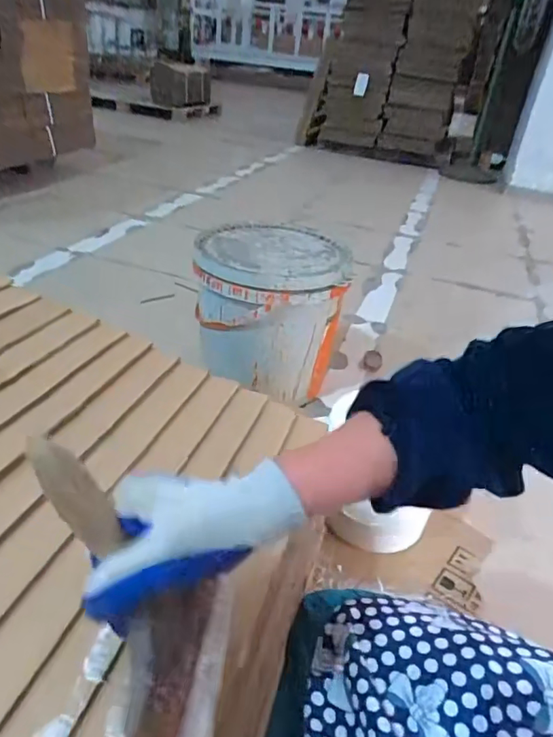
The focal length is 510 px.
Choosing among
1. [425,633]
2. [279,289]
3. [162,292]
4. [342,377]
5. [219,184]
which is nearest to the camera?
[425,633]

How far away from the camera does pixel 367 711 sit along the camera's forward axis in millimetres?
442

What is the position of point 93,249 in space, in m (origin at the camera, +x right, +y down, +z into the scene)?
(-0.632, -0.411, 1.769)

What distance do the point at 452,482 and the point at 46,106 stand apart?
2132 millimetres

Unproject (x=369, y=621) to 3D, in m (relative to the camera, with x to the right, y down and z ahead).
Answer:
(0.093, 0.253, 0.511)

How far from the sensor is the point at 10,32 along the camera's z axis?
1661 mm

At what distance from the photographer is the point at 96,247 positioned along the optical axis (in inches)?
70.58

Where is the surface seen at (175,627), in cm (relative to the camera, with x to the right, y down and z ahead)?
(-6.0, 15.5, 30.6)

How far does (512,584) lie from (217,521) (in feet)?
2.740

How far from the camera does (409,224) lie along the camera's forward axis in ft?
7.668

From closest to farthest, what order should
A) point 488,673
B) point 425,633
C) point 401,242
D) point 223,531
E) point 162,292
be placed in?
point 223,531
point 488,673
point 425,633
point 162,292
point 401,242

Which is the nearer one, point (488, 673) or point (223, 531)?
point (223, 531)

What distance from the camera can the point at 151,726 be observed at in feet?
0.883

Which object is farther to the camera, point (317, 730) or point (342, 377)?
point (342, 377)

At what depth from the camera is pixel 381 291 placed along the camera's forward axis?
1731 mm

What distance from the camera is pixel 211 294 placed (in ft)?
3.407

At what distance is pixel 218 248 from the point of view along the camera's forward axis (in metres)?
1.056

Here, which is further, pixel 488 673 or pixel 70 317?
pixel 70 317

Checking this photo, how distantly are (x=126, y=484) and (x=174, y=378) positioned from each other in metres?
0.282

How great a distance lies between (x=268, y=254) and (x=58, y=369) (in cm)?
62.2

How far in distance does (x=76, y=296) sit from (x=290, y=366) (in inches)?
29.65

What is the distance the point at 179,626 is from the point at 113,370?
31.5 centimetres

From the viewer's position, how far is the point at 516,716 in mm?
416
